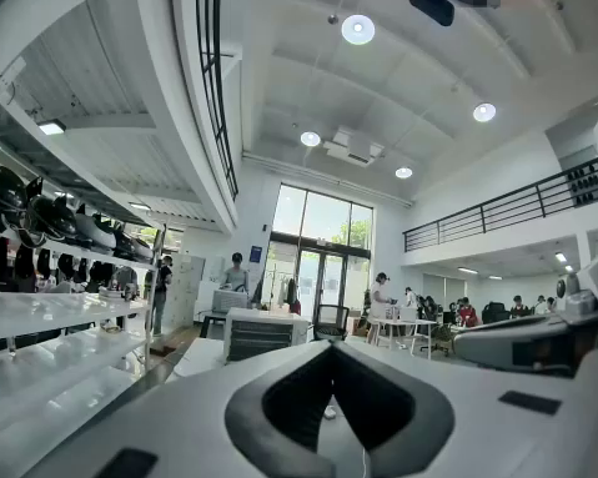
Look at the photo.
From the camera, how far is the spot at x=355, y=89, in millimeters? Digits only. 3994
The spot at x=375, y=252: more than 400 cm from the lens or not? yes
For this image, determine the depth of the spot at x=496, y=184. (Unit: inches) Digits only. 131.0
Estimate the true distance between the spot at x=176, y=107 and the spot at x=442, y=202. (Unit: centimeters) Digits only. 690.0
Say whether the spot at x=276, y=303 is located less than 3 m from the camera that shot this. no
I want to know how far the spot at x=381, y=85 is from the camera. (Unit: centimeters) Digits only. 372.4
